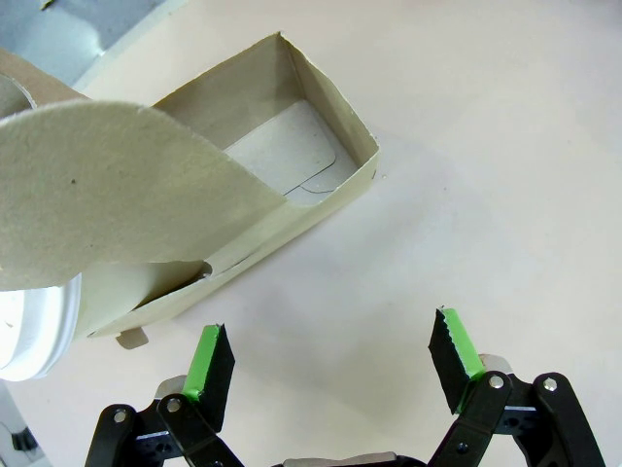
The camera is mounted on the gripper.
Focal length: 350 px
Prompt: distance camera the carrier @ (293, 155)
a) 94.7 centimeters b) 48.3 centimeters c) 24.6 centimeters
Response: c) 24.6 centimeters

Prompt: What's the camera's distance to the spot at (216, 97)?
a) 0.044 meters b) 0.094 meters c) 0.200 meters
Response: c) 0.200 meters

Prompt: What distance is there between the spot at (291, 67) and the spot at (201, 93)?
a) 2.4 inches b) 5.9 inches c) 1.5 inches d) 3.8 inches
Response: a) 2.4 inches

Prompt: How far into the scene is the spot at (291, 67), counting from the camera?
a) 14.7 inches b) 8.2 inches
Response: b) 8.2 inches

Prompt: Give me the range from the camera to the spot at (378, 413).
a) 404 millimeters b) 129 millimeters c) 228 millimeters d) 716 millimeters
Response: c) 228 millimeters

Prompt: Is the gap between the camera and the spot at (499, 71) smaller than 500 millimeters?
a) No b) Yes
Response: b) Yes

